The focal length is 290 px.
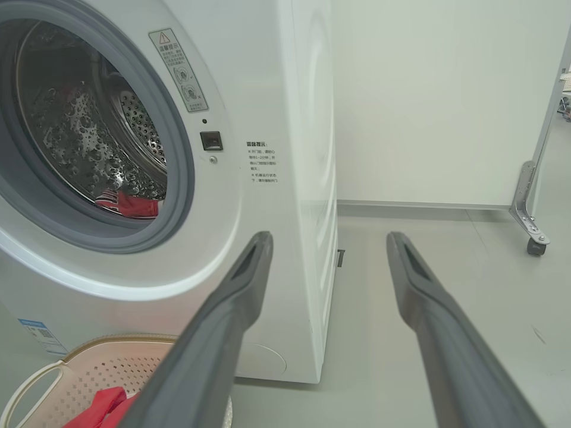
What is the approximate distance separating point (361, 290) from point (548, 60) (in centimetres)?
76.7

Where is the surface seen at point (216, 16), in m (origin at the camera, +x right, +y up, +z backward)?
(-0.059, 0.171, -0.270)

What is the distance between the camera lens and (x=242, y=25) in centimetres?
26.8

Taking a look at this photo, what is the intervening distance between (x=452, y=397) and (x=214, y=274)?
14.83 inches

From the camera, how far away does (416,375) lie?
510 millimetres

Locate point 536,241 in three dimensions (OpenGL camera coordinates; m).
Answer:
(0.713, -0.074, -0.740)

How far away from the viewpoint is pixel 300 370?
0.49m

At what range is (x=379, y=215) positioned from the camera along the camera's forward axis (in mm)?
1079

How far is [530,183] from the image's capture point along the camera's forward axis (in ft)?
2.69

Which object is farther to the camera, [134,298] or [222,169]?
[134,298]

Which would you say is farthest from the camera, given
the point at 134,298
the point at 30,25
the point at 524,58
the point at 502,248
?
the point at 502,248

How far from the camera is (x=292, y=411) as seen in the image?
49.0 cm

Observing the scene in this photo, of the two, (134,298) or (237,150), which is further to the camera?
(134,298)

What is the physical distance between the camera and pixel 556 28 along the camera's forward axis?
0.66 metres

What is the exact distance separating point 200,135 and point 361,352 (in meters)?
0.51

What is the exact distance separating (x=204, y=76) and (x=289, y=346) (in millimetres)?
393

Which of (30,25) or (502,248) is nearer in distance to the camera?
(30,25)

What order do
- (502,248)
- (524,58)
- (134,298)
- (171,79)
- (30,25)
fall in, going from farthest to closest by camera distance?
(502,248) > (524,58) > (134,298) > (30,25) > (171,79)

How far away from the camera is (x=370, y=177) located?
3.104ft

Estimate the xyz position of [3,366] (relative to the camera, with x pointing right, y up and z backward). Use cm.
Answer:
(-62.1, -33.5, -65.0)

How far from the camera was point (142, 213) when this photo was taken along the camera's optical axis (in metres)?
0.49

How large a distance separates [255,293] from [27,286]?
611 millimetres

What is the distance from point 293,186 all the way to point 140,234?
23.9 centimetres
